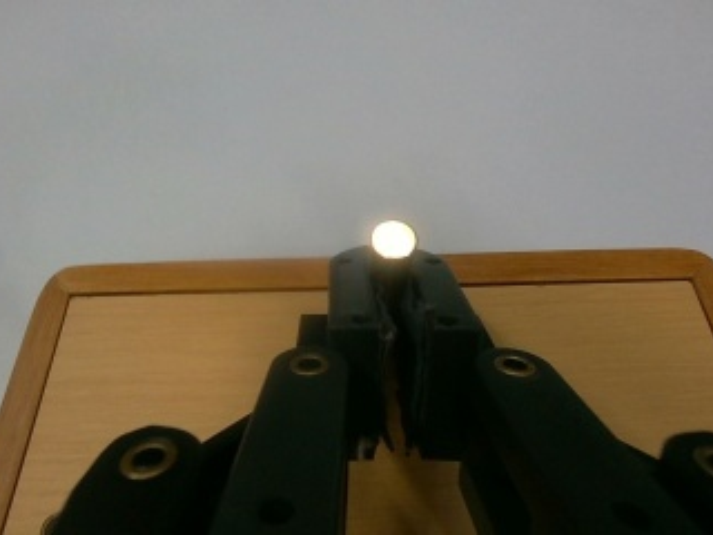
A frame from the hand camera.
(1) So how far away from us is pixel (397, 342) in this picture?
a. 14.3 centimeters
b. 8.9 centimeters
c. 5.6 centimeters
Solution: b. 8.9 centimeters
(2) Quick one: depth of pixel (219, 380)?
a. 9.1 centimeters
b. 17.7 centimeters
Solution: a. 9.1 centimeters
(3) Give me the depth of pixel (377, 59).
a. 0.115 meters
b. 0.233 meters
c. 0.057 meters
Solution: b. 0.233 meters
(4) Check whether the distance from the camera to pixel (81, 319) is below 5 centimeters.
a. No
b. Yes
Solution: a. No
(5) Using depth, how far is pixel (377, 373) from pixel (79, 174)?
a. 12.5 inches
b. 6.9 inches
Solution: b. 6.9 inches
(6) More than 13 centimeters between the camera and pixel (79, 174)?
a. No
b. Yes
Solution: b. Yes
